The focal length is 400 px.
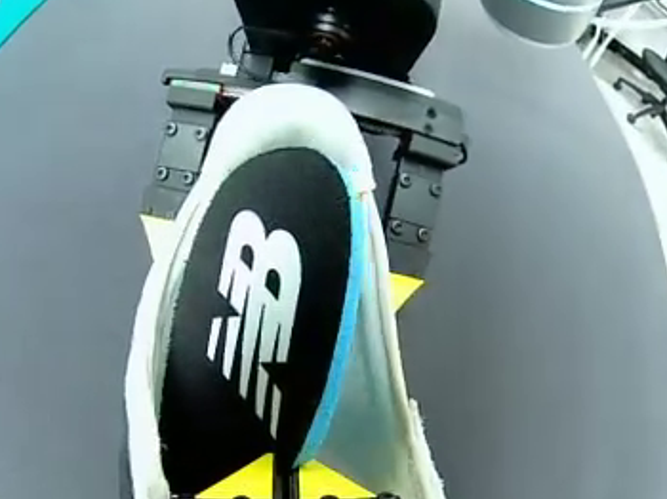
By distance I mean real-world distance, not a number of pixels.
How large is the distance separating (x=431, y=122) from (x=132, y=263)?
0.539 ft

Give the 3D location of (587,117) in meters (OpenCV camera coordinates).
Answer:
(0.283, -0.154, 0.365)

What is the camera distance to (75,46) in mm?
278

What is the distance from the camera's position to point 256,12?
121 millimetres

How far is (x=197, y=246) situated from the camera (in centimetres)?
11.0

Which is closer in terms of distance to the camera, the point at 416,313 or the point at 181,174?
the point at 181,174

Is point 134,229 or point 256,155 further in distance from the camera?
point 134,229

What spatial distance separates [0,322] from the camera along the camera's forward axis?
166mm

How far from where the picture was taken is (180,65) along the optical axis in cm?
27.7

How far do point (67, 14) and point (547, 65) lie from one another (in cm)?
53.4

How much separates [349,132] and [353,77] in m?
0.06

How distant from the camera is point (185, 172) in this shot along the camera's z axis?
0.16m

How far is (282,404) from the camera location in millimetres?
99

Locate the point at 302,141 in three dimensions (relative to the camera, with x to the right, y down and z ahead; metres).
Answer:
(-0.008, -0.031, 0.112)

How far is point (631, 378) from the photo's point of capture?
0.23 meters

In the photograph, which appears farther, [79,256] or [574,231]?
[574,231]

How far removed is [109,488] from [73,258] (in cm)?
12.7

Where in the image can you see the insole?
[256, 315]
